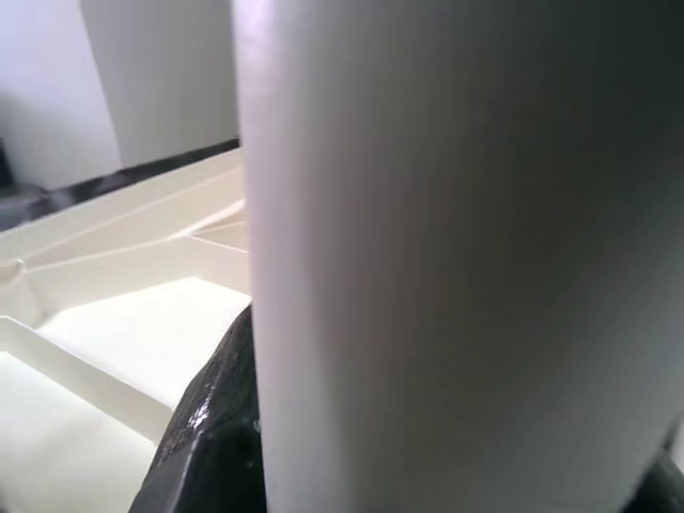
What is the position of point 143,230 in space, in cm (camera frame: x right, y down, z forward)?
(-15.1, -1.3, 32.7)

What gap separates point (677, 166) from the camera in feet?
0.148

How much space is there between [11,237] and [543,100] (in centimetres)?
33.0

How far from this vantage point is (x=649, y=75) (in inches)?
1.67

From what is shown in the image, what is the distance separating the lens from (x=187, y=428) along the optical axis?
6.2cm

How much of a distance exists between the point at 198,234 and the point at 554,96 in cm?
29.1

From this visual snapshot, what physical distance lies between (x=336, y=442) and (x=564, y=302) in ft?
0.118

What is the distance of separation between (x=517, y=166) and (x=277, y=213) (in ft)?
0.097

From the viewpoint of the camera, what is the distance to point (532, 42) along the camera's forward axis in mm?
43

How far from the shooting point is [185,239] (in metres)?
0.296

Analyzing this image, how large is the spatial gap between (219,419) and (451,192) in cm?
4.5

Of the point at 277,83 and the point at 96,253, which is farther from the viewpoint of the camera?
the point at 96,253

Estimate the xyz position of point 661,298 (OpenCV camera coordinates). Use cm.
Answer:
(3.9, 0.6, 5.2)

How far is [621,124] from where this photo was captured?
0.144 feet

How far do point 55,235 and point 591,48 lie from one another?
33.1 cm

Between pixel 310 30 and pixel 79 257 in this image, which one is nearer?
pixel 310 30

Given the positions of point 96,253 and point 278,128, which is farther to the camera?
point 96,253

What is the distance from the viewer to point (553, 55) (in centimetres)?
4.3

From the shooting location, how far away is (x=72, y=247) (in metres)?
0.289

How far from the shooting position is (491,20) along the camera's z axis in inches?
1.68

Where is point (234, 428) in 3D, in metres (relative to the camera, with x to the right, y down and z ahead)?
(-0.015, 0.026, 0.061)
